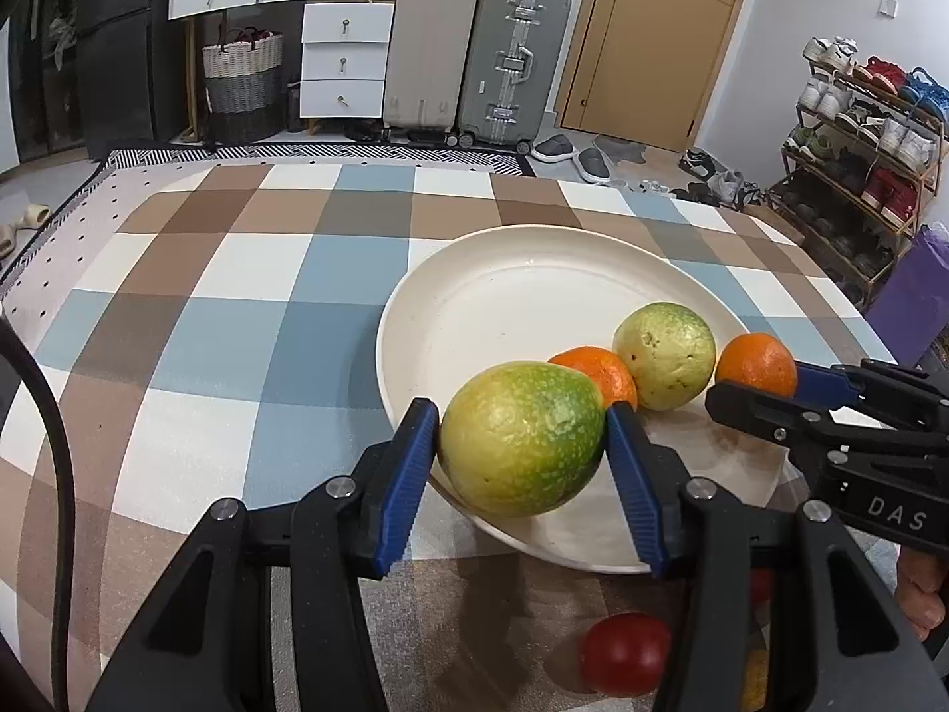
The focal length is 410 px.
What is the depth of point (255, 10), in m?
1.227
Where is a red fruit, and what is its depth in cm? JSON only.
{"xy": [640, 640], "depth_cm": 8.6}
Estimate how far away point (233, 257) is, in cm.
20.8
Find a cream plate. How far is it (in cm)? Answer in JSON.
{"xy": [523, 291], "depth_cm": 22.9}
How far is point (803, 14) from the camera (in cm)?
127.4
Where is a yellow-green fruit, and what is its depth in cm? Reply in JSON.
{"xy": [523, 426], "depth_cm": 10.1}
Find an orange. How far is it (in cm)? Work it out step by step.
Position in the image: (600, 363)
Endpoints: (571, 349), (637, 401)
Apparent size = sqrt((637 - 571)**2 + (401 - 349)**2) = 84 px
Real size ~ 3.3 cm
Depth = focal length * real size / apparent size = 410 * 3.3 / 84 = 16.1 cm
